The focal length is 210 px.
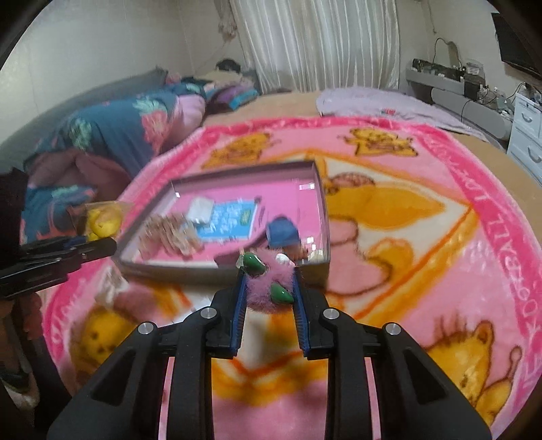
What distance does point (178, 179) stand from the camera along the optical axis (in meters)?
0.407

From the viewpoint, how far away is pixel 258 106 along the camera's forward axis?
1142 millimetres

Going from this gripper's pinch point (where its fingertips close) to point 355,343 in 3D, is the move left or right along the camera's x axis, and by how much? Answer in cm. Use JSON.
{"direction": "right", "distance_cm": 2.8}

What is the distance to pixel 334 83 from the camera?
2.098m

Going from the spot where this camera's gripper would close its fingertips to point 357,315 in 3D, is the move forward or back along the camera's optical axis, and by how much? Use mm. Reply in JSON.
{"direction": "forward", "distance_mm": 41}

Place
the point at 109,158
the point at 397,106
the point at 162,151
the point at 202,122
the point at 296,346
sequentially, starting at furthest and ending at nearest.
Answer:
the point at 202,122, the point at 397,106, the point at 162,151, the point at 109,158, the point at 296,346

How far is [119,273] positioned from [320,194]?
0.321 metres

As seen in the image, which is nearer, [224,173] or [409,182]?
[409,182]

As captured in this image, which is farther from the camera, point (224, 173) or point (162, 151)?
point (162, 151)

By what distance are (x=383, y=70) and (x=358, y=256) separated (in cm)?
287.7

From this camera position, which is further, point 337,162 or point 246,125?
point 246,125

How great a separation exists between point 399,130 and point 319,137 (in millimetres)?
276

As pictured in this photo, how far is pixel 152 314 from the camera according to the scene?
0.661 feet

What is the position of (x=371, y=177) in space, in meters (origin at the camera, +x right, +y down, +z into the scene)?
(0.187, -0.082, 0.342)

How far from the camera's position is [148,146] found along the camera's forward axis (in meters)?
0.531

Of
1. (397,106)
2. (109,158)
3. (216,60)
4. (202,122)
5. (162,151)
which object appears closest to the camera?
(109,158)

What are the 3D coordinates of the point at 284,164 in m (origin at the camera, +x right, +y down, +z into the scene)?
(0.027, -0.104, 0.363)

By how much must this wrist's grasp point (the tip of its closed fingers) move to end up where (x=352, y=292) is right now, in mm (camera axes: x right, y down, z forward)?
(85, 35, 63)

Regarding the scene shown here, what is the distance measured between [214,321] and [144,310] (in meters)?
0.206

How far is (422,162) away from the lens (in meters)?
0.353

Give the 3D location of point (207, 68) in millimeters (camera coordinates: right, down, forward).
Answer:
(-828, -2067, 2148)

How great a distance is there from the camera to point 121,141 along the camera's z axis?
449 mm

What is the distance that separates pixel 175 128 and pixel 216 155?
30.2 cm

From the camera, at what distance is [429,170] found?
325 mm

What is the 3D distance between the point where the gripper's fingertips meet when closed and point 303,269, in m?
0.066

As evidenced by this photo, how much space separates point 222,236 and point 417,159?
437 mm

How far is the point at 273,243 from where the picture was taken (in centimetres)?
20.8
